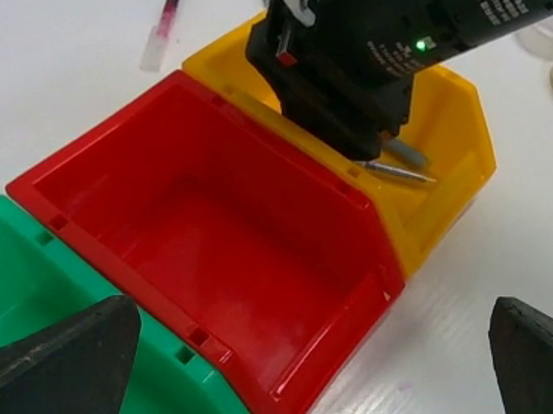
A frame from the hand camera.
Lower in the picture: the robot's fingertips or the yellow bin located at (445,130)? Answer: the robot's fingertips
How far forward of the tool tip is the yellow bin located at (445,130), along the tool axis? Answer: 23.4 centimetres
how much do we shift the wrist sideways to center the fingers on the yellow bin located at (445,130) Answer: 8.2 centimetres to the right
